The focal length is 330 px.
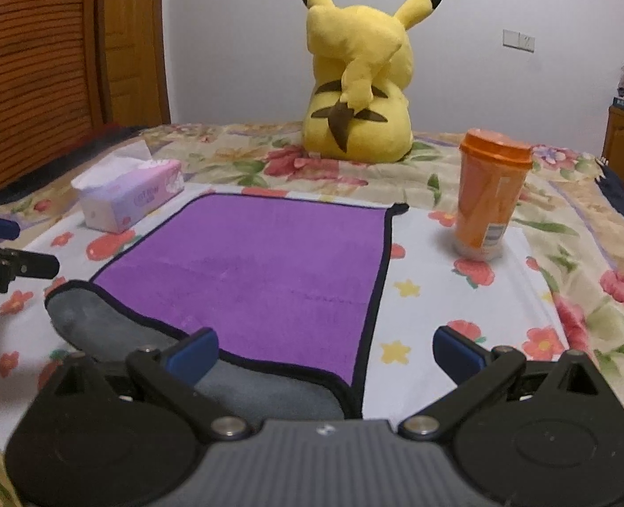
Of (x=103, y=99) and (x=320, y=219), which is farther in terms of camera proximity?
(x=103, y=99)

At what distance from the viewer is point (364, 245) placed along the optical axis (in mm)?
354

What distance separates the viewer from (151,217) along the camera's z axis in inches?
17.11

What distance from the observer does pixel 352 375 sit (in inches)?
8.47

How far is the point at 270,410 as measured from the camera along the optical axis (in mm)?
170

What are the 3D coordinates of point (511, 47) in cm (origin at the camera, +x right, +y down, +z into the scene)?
(94.2, -99.6, 112.1)

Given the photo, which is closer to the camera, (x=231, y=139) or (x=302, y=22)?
(x=231, y=139)

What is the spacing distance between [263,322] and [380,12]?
673mm

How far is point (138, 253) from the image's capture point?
0.346 meters

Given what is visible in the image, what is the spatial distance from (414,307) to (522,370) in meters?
0.204

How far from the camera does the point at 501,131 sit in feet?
4.496

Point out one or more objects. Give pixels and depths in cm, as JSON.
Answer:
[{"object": "cup", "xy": [487, 193], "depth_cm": 28.8}]

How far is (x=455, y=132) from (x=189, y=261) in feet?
5.047

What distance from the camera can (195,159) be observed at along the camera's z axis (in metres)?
0.739

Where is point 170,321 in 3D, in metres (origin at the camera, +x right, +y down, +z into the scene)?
(-0.121, 0.058, 0.259)

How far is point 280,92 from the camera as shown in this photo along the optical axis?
1610mm

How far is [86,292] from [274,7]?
66.89 inches

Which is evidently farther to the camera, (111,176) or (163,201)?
(163,201)
